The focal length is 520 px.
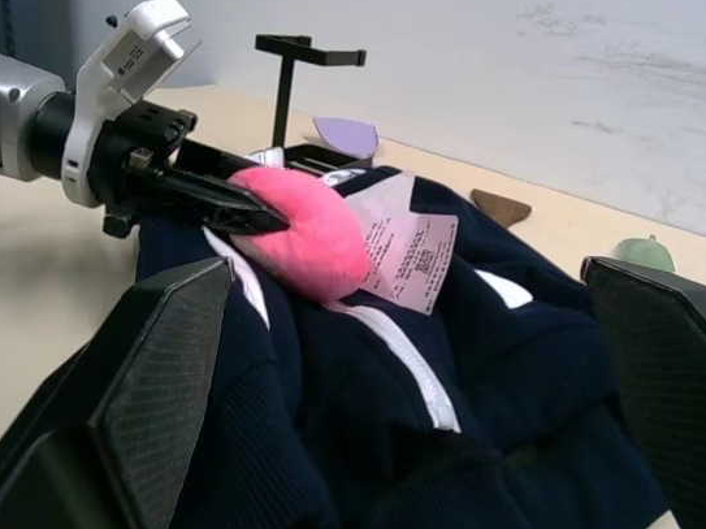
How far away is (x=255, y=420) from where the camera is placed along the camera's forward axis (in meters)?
0.15

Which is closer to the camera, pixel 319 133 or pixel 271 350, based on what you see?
pixel 271 350

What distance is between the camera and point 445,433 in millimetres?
191

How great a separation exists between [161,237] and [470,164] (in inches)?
20.02

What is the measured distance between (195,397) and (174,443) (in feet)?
0.04

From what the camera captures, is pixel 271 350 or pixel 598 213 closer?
pixel 271 350

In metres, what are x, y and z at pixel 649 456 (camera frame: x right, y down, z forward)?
(0.047, 0.031, 0.081)

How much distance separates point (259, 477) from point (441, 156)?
59.8 cm

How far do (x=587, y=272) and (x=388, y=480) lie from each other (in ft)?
0.39

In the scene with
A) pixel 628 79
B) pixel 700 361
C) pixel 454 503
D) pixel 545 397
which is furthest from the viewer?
pixel 628 79

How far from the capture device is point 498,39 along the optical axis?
608 millimetres

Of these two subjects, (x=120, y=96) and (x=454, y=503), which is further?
(x=120, y=96)

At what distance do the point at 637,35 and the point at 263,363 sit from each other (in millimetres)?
595

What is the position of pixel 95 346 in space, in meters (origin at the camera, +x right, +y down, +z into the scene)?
(-0.033, 0.010, 0.066)

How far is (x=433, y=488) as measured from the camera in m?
0.18

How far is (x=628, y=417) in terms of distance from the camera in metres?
0.09

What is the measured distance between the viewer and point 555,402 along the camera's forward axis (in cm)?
24.4

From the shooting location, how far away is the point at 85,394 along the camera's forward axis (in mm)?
60

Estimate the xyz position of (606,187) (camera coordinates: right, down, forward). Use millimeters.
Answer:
(319, -97, 633)

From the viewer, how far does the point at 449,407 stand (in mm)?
206

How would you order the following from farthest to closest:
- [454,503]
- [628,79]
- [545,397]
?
[628,79] > [545,397] > [454,503]

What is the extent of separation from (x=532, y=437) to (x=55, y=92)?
295 mm

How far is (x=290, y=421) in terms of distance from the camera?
6.29 inches
